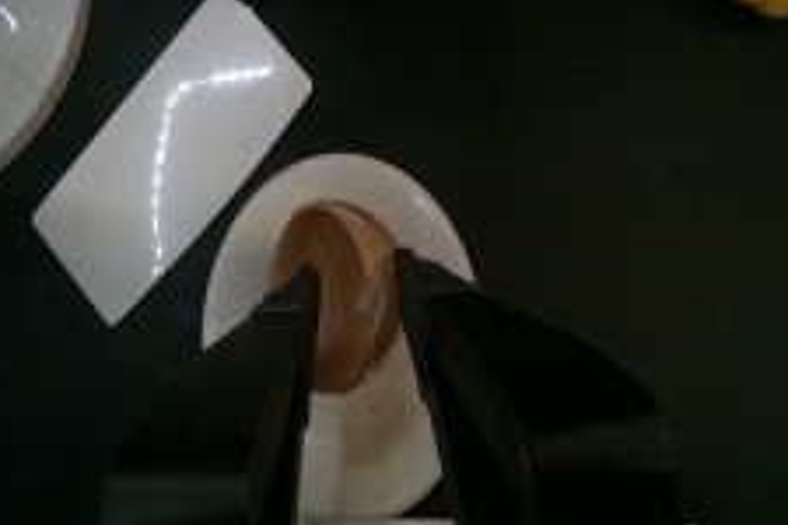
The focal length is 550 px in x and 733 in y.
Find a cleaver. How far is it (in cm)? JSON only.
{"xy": [222, 92], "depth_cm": 24.4}
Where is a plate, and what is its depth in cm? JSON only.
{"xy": [369, 449], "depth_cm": 20.9}
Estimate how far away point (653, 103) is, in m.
0.26
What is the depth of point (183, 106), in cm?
24.2
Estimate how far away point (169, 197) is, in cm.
23.5
